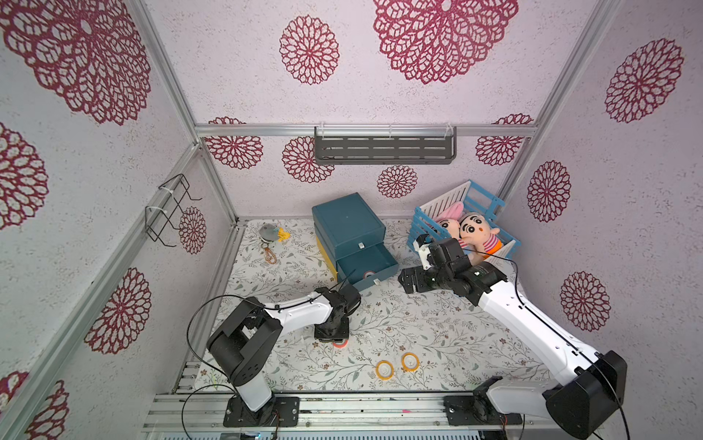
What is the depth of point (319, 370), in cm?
83.2
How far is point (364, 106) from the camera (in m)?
0.908
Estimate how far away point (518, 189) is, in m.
1.108
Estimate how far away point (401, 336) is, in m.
0.897
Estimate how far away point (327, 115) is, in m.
0.932
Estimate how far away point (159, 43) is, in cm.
75.8
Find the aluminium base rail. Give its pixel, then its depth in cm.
(319, 412), 76.8 cm
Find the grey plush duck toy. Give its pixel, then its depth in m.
(268, 232), 1.109 m
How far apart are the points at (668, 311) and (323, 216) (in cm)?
88.2
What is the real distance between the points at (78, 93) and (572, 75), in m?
1.254
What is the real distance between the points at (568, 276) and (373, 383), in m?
0.690
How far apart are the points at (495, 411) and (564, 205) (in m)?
0.659
